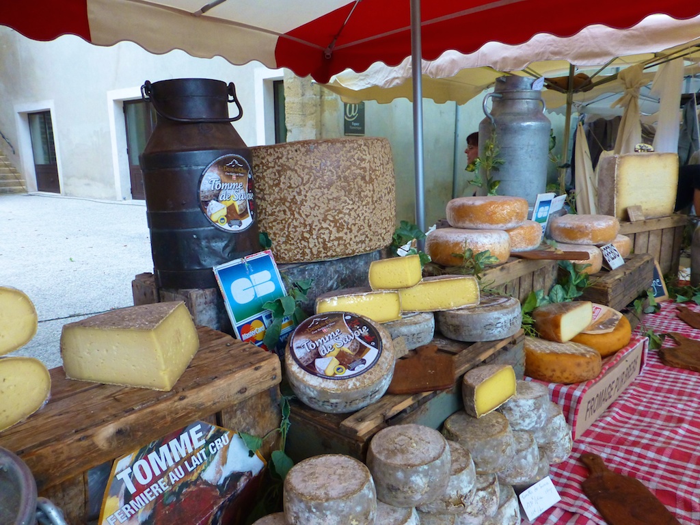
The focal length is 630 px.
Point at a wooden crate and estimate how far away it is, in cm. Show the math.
Pixel: (394, 406)
Edges: (288, 452), (521, 347)
Size in pixels = sqrt((521 - 288)^2 + (452 - 347)^2) = 256 px
True size: about 52.6 cm
Distance = focal length * true size / size in pixels = 630 * 52.6 / 256 = 129.4 cm
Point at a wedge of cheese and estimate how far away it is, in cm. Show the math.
Pixel: (131, 346)
Edges: (61, 354), (198, 338)
Size in pixels = sqrt((198 - 61)^2 + (354 - 338)^2) = 138 px
True size: about 23.9 cm
Distance = focal length * true size / size in pixels = 630 * 23.9 / 138 = 109.1 cm
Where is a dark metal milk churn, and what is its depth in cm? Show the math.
Pixel: (197, 183)
Edges: (191, 78), (202, 286)
Size in pixels = sqrt((202 - 191)^2 + (286 - 78)^2) = 208 px
True size: about 45.2 cm
Distance = focal length * true size / size in pixels = 630 * 45.2 / 208 = 136.9 cm
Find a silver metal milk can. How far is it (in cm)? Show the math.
Pixel: (517, 138)
Edges: (511, 75), (530, 208)
Size in pixels = sqrt((530 - 511)^2 + (208 - 75)^2) = 134 px
True size: about 52.7 cm
Distance = focal length * true size / size in pixels = 630 * 52.7 / 134 = 247.8 cm
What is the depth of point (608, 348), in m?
1.90
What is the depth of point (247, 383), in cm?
116.0
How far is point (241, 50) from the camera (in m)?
2.47
